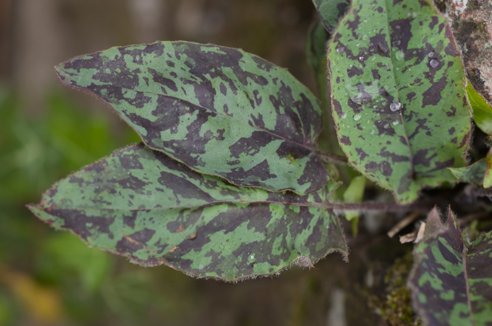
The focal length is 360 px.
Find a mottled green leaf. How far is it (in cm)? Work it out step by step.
Location: (189, 218)
Edges: (44, 196), (344, 243)
Span in the image = √((344 − 44)² + (243 − 196)²) = 304 px
Physical span ≈ 7.0 cm
Depth = focal length × physical span / span in the image = 360 × 7.0 / 304 = 8.3 cm
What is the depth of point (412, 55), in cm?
7.9
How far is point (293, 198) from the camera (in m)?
0.091
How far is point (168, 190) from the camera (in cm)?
8.4
